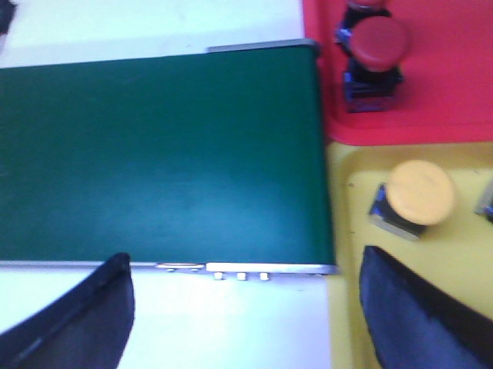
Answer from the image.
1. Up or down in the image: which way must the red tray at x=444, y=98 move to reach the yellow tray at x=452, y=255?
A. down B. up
A. down
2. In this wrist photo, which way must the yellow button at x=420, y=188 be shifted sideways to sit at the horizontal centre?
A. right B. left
B. left
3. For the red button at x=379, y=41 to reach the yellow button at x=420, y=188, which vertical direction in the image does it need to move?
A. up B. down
B. down
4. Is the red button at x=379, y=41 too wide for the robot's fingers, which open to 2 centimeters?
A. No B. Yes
B. Yes
